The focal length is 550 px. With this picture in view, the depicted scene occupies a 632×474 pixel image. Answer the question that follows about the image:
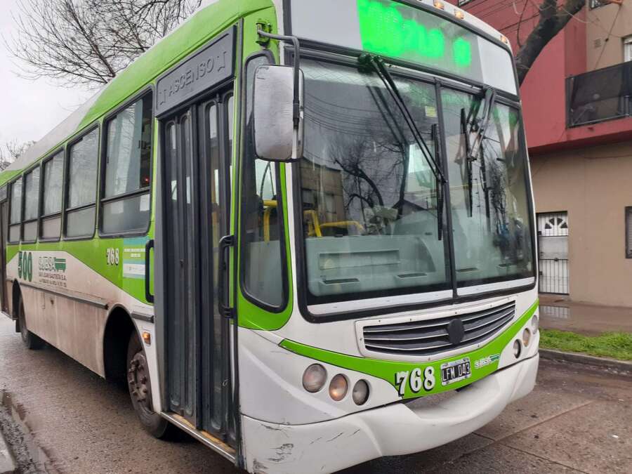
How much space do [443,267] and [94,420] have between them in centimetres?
388

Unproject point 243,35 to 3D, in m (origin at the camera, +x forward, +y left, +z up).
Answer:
(3.15, 0.41, 1.15)

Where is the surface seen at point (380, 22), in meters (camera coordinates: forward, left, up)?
(3.36, -0.39, 1.31)

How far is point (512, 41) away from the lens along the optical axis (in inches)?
530

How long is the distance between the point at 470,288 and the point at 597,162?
9.98 m

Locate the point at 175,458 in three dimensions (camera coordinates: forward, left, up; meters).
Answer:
(4.31, 1.09, -1.73)

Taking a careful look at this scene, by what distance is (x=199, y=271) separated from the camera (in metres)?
3.66

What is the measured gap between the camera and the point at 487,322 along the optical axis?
3559mm

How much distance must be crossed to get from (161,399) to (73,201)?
2.96 metres

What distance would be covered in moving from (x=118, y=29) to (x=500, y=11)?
9.42 metres

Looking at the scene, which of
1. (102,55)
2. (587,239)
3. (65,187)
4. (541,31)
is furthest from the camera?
(102,55)

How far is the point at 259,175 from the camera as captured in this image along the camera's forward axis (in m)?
3.01

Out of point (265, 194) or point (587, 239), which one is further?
point (587, 239)

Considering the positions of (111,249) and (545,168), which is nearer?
(111,249)

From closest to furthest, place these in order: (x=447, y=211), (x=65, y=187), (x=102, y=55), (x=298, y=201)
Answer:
(x=298, y=201) → (x=447, y=211) → (x=65, y=187) → (x=102, y=55)

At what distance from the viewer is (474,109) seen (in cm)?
377

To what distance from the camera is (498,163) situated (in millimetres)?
3963

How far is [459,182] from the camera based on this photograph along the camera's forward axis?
11.8 feet

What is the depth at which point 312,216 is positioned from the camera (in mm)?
2955

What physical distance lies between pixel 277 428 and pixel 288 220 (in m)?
1.07

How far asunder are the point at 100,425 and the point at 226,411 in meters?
2.52

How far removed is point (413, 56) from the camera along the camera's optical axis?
11.4 feet

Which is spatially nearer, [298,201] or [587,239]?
[298,201]
